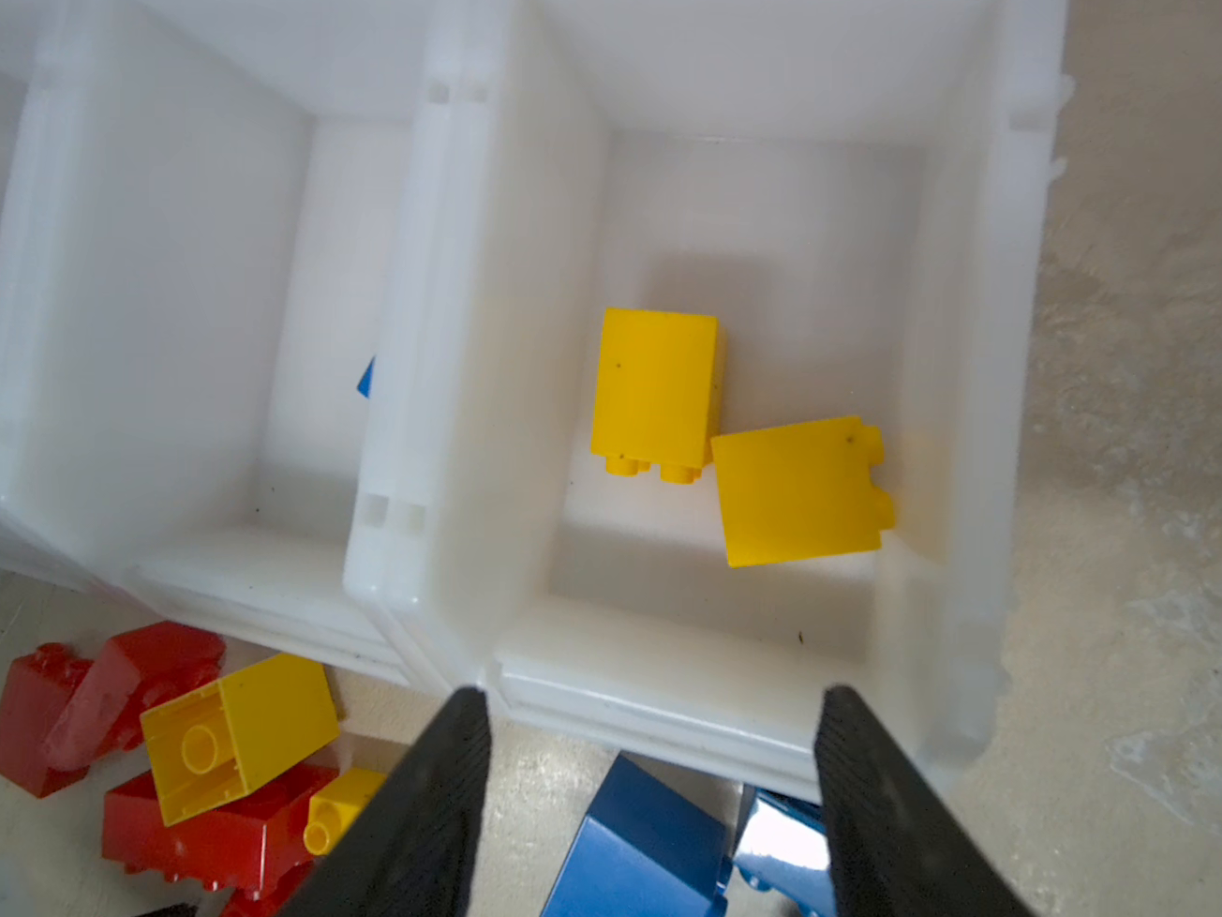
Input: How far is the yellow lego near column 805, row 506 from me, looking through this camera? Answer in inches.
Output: approx. 6.4in
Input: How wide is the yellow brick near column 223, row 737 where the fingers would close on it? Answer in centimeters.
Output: approx. 3.2cm
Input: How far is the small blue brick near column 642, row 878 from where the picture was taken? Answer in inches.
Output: approx. 6.6in
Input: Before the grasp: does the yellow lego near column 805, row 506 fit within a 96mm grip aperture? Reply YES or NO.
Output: YES
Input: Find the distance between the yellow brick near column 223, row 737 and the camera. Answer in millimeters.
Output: approx. 193mm
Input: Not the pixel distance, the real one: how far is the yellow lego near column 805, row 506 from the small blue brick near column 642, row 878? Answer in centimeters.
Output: approx. 10.2cm
